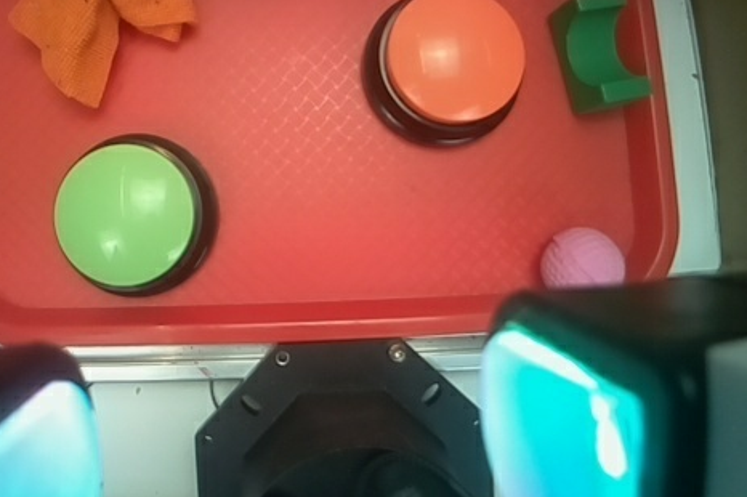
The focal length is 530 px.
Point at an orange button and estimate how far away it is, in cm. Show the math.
Location: (452, 56)
Endpoints: (404, 6), (505, 107)
Span in the image = sqrt((505 - 404)^2 + (107 - 6)^2) = 143 px
True span: about 7.4 cm
Distance = focal length * true span / span in the image = 530 * 7.4 / 143 = 27.4 cm
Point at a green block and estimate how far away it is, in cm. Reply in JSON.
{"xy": [593, 48], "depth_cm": 29.4}
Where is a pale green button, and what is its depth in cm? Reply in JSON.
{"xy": [127, 215], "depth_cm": 25.0}
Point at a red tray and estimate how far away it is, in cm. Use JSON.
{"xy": [290, 113], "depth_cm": 30.2}
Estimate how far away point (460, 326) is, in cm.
28.3
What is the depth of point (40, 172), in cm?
29.2
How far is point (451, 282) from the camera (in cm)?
29.7
